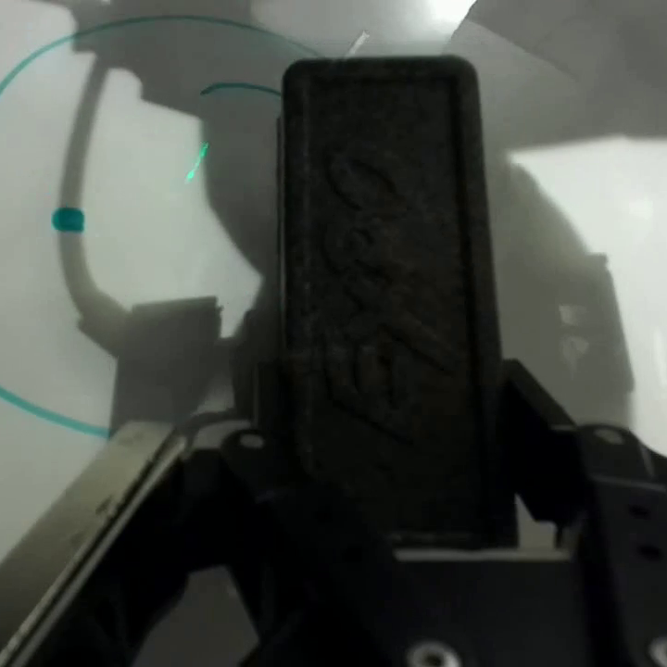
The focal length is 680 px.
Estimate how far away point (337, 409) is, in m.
0.142
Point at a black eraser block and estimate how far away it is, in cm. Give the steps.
Pixel: (390, 330)
Edges: (281, 313), (494, 294)
Size in the image = sqrt((494 - 281)^2 + (313 - 294)^2) = 214 px
Physical size ≈ 4.7 cm
Distance from the camera = focal length * physical size / size in the image = 680 * 4.7 / 214 = 14.9 cm
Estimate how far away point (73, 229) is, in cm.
20.7
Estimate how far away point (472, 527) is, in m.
0.135
